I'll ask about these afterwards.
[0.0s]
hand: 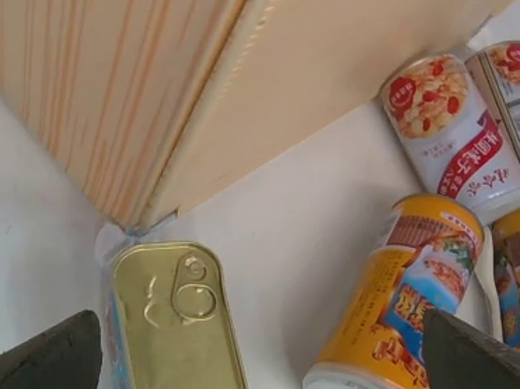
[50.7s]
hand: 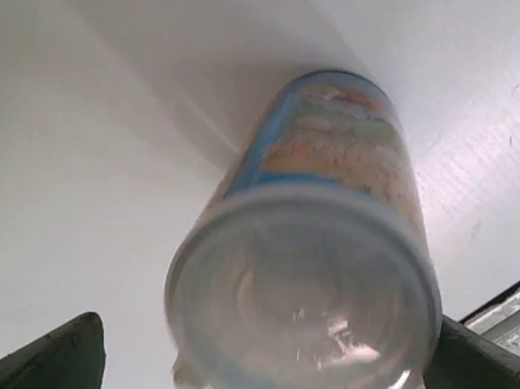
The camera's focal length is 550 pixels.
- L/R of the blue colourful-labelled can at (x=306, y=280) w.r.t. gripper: Right
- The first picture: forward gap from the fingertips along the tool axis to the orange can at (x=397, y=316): 8.2 cm
